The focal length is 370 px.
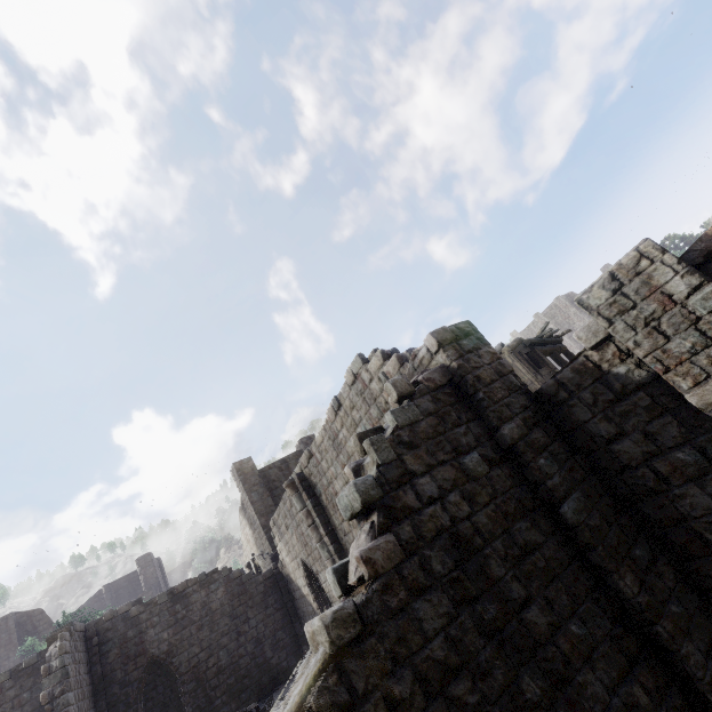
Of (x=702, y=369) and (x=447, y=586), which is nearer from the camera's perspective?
(x=447, y=586)

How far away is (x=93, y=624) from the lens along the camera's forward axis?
17366mm

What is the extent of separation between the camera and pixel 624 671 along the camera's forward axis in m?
4.78

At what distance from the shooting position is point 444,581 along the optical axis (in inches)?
187

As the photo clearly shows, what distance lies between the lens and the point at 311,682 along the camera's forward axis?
3764 millimetres

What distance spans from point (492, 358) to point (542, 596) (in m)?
4.04

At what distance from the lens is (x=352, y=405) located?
10631 millimetres

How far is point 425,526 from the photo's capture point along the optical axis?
5.13m

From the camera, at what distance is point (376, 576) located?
4519 millimetres

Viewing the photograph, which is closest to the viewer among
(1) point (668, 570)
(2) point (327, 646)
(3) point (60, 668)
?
(2) point (327, 646)

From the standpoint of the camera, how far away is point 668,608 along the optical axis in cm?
523

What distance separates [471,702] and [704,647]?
3648 millimetres

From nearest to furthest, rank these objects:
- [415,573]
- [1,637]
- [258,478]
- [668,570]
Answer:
[415,573], [668,570], [258,478], [1,637]

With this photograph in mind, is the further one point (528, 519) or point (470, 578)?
point (528, 519)

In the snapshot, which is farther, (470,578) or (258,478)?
(258,478)

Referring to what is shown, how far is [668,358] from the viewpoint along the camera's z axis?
17.6 feet

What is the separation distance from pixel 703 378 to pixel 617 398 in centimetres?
120

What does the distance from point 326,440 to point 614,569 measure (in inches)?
341

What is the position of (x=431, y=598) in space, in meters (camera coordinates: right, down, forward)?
(0.94, 3.04, 4.58)

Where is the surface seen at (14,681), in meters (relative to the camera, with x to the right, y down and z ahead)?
(-14.64, 13.98, 15.52)

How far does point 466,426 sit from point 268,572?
19.6 metres

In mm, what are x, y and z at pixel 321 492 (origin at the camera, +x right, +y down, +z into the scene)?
(-1309, 5196, 13859)

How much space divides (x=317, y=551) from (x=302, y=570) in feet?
9.93
